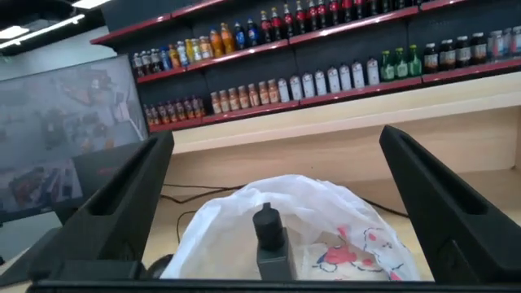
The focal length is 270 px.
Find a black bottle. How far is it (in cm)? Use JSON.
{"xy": [275, 264], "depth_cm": 29.3}
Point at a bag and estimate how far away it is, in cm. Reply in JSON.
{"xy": [348, 247], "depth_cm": 40.6}
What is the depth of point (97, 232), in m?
0.07
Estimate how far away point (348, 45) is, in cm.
184.4
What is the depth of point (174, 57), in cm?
193.8
